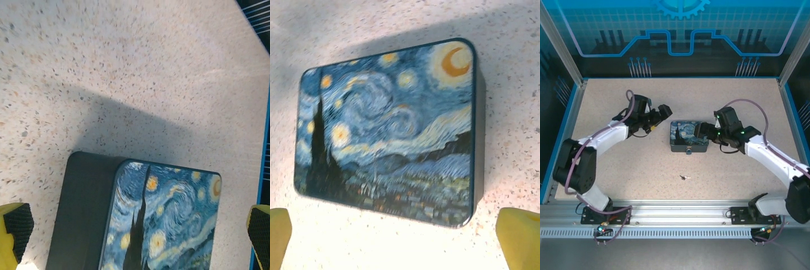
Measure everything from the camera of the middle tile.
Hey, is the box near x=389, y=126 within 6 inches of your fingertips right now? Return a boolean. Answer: True
